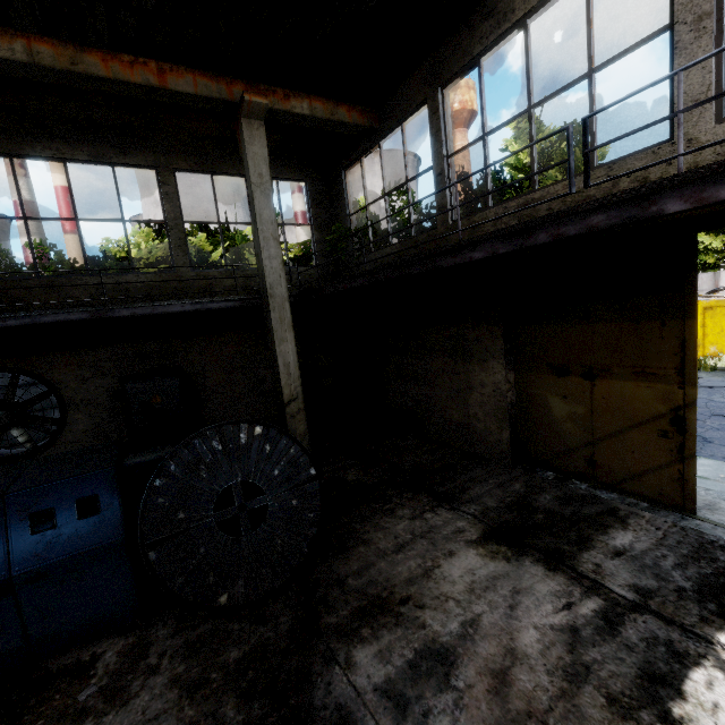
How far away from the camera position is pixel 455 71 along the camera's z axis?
22.4 ft

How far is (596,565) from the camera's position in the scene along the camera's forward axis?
174 inches

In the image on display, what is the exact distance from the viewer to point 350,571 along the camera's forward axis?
4.82 meters

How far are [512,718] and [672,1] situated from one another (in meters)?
7.60

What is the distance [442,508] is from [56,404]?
1294 cm

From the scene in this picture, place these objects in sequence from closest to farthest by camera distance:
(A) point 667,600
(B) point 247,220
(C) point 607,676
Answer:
(C) point 607,676, (A) point 667,600, (B) point 247,220

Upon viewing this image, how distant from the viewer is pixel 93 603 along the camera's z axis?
421 cm

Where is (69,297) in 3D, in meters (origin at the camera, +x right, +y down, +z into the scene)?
(-6.78, -1.51, 8.40)

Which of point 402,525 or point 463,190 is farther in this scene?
point 463,190

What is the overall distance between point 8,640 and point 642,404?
8410mm

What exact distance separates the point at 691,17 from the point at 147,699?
29.9ft

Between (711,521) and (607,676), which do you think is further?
(711,521)

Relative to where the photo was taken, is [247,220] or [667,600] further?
[247,220]

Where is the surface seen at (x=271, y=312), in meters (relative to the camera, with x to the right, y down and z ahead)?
(-1.97, -1.09, 7.83)

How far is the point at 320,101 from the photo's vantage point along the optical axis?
814cm

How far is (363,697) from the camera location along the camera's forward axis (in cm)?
323

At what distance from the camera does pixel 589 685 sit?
310 centimetres

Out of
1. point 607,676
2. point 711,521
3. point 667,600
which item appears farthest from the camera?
point 711,521

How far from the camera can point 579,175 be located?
17.7ft

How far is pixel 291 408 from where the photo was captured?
26.9 ft

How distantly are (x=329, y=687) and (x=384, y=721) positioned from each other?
1.95 ft

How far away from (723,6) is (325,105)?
22.0 feet

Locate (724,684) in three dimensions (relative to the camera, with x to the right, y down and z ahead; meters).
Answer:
(2.98, 2.66, 2.99)
